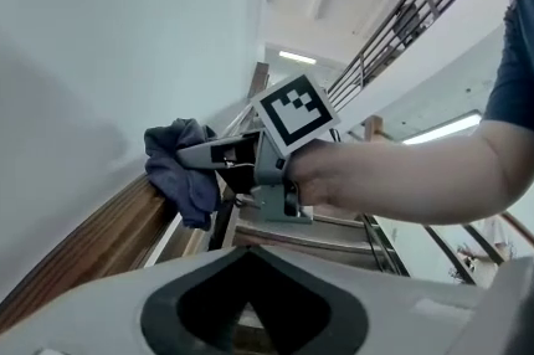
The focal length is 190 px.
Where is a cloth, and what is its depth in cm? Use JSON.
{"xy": [176, 165], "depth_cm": 21.5}
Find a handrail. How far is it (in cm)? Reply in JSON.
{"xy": [92, 242], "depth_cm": 11.4}
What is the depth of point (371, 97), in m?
1.882
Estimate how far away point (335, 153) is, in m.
0.175
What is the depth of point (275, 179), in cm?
18.1
